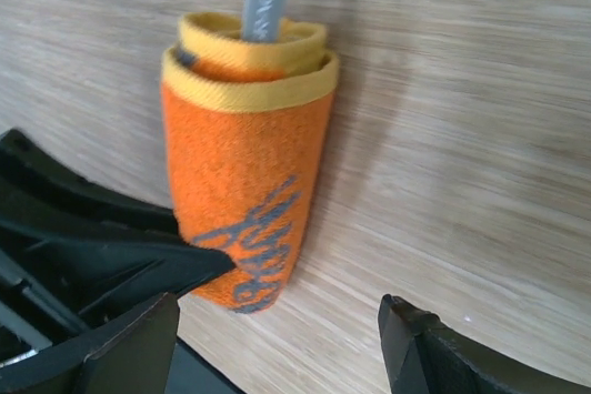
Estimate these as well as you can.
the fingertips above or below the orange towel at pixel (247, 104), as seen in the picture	below
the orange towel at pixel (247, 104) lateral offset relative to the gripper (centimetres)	left: 1
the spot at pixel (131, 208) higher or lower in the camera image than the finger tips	higher
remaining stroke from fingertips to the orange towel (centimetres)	6
